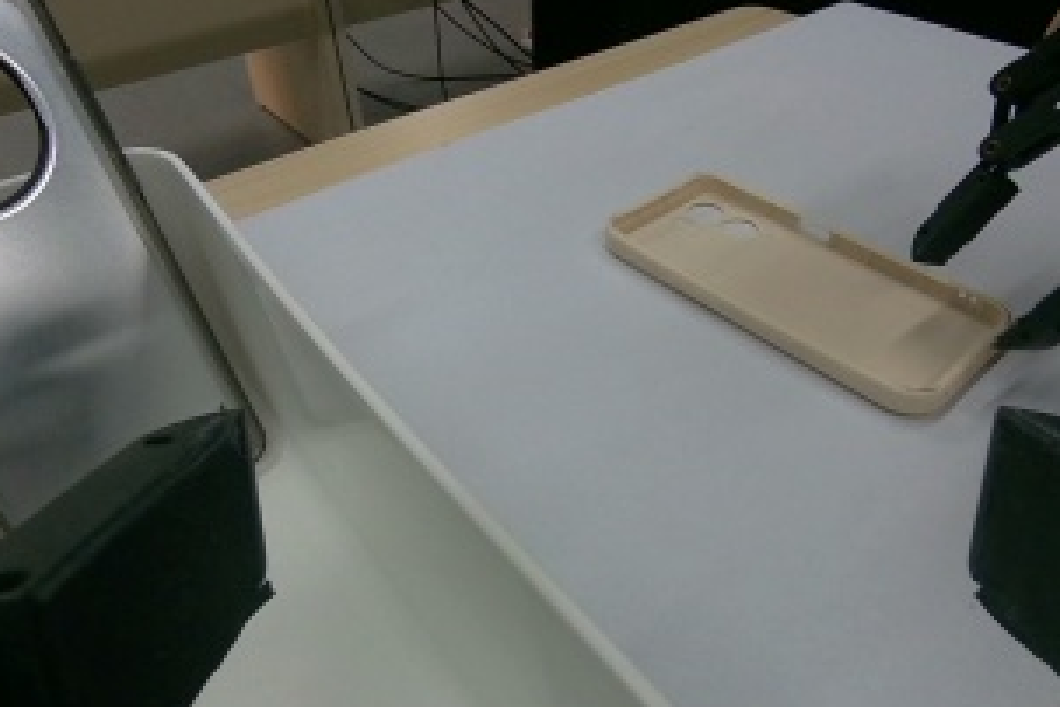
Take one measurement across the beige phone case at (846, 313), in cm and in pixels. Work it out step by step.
True span ≈ 17.3 cm
Opposite edges: (625, 213), (979, 373)
Apparent span = sqrt((979 - 625)^2 + (373 - 213)^2) = 388 px
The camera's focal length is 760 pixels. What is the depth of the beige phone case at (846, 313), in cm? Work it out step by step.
Distance = focal length * true span / apparent span = 760 * 17.3 / 388 = 33.9 cm
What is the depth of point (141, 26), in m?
1.42
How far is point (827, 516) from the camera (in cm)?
24.9
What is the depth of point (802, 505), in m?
0.25
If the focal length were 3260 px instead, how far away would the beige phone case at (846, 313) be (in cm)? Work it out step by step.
Distance = focal length * true span / apparent span = 3260 * 17.3 / 388 = 145.4 cm
